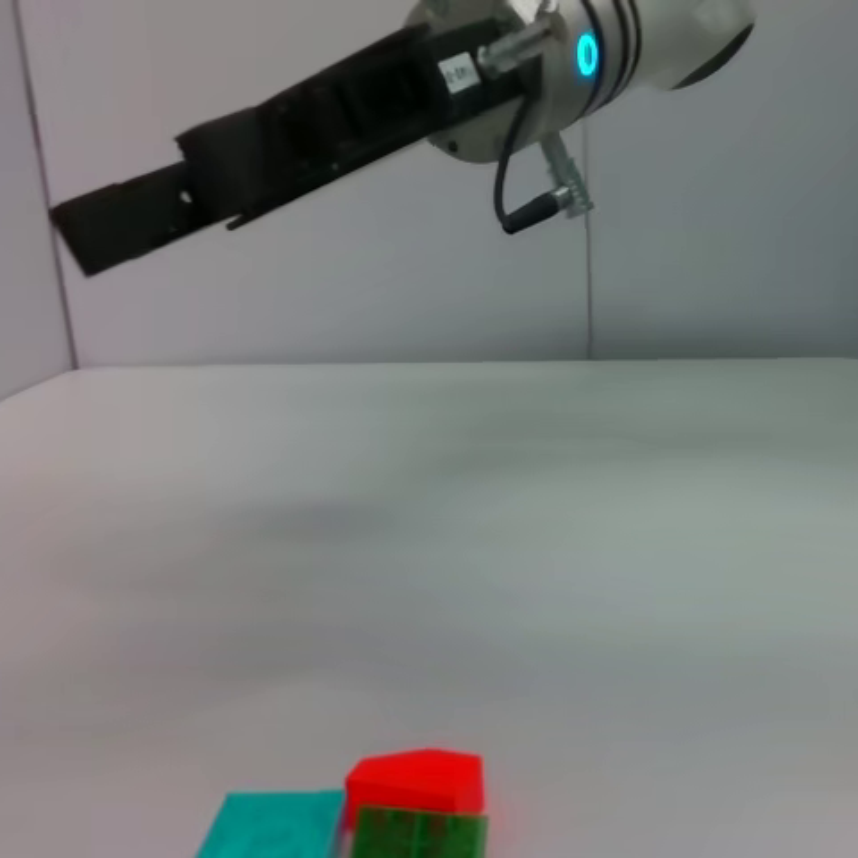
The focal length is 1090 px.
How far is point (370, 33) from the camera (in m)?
0.745
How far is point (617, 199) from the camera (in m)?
0.771
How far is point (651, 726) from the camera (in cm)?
33.0
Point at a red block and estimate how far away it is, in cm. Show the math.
Location: (438, 782)
Opposite edges: (347, 793), (481, 778)
Apparent span = sqrt((481 - 347)^2 + (793 - 778)^2) = 135 px
Real span: about 3.4 cm
Depth = focal length * real span / apparent span = 1090 * 3.4 / 135 = 27.5 cm
